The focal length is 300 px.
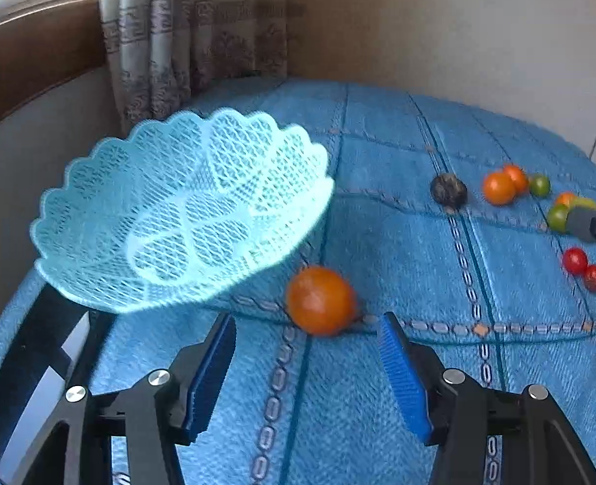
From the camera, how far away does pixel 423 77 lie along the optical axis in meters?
1.01

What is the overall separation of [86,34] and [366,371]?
490mm

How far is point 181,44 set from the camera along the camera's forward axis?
0.35 meters

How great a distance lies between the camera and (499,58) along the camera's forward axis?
848 mm

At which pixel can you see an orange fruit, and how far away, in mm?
(320, 300), 154 mm

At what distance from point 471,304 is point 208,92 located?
1.533 feet

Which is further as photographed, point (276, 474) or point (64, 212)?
point (64, 212)

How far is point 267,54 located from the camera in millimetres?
716

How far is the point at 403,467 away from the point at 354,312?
0.09 meters

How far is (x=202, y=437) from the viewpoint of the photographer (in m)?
0.12

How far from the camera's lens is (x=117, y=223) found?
21.6 centimetres

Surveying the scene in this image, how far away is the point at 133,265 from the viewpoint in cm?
19.5

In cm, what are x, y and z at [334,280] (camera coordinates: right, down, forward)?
(1.9, 2.0, 15.9)

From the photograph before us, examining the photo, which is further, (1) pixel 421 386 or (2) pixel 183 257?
(2) pixel 183 257

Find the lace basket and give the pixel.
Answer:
(180,211)

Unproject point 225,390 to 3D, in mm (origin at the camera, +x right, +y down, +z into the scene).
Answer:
(-37, 75, 138)

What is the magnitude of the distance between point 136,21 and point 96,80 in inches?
4.48

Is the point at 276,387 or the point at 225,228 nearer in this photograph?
the point at 276,387

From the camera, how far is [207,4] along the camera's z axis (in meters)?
0.38
